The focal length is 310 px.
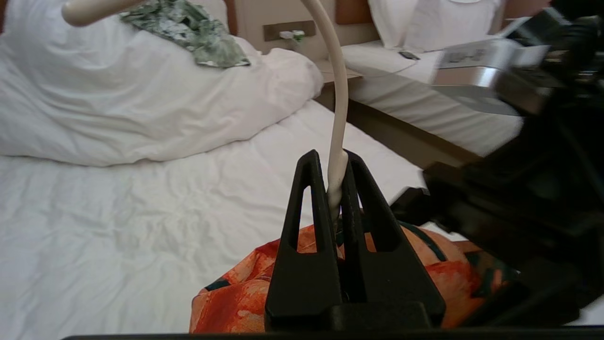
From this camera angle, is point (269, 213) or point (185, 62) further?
point (185, 62)

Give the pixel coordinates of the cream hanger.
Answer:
(341, 95)

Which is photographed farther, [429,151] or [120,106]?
[429,151]

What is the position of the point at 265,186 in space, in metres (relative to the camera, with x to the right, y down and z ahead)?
(-0.087, 0.025, 0.718)

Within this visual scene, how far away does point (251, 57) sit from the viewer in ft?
3.158

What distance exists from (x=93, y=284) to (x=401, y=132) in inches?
59.30

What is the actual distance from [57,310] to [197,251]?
0.218m

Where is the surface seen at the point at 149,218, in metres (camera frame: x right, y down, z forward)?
(-0.322, 0.089, 0.642)

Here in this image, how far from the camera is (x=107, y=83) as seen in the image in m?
0.771

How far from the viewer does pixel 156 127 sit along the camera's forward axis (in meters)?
0.801

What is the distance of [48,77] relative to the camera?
2.543 ft

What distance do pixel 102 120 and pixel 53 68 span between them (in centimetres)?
16.7

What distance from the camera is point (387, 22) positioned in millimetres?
1820

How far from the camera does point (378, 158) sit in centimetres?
79.8

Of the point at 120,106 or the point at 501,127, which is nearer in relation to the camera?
the point at 120,106

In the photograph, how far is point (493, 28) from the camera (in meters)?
2.104

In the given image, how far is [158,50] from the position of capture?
79.1 cm

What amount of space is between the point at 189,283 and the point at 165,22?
701mm
